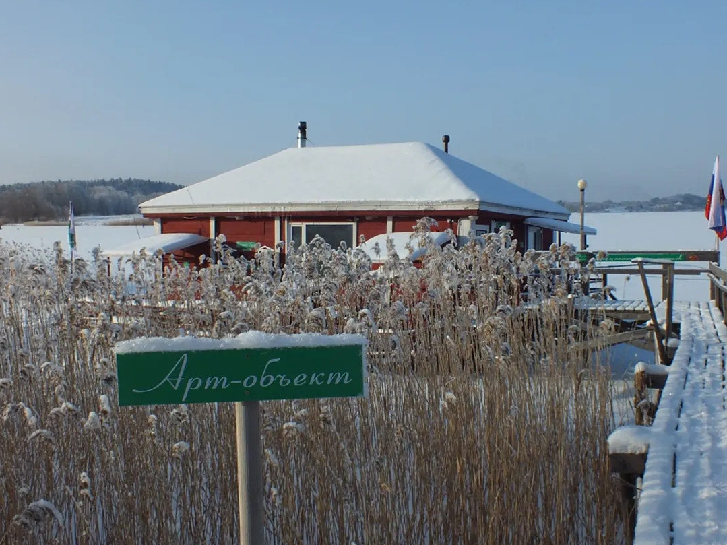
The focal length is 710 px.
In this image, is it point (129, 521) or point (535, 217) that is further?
point (535, 217)

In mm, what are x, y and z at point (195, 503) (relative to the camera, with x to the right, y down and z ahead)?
(-905, 1249, 3927)

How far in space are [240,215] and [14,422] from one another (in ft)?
33.3

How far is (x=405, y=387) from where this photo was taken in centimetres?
424

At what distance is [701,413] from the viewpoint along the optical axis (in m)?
4.25

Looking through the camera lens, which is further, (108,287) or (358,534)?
(108,287)

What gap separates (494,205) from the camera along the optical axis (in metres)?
12.5

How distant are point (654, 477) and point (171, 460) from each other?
8.47ft

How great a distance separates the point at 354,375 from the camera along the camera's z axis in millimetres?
2072

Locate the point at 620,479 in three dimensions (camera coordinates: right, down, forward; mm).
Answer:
(1337, 1076, 3670)

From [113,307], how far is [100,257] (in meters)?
1.35

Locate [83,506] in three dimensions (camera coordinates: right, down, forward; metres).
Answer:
(-1.34, 1.12, 3.49)

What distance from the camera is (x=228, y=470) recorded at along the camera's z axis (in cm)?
402

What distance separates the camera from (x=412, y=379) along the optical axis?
4353 mm

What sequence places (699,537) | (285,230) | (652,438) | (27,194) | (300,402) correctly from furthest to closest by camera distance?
1. (27,194)
2. (285,230)
3. (300,402)
4. (652,438)
5. (699,537)

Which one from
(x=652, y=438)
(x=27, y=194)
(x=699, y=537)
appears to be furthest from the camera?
(x=27, y=194)

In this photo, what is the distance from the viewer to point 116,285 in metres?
5.10

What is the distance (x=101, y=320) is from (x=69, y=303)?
2.11 feet

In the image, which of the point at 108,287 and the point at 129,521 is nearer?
the point at 129,521

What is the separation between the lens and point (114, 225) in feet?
188

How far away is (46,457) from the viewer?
393 cm

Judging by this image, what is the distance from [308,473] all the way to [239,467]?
189cm

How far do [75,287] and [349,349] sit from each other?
3.23m
